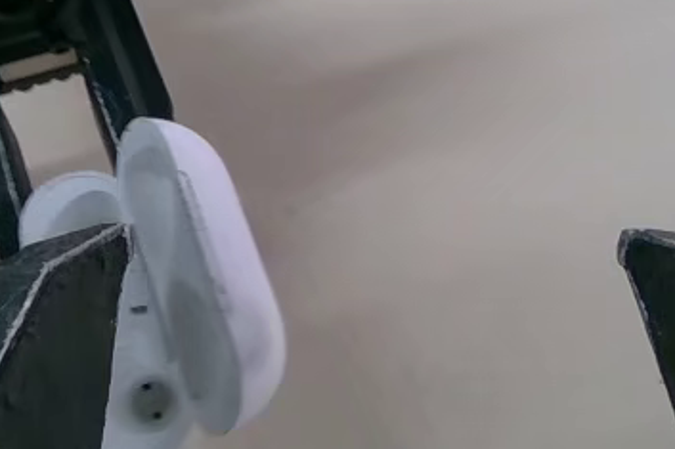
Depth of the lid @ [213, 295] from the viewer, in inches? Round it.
4 inches or so.
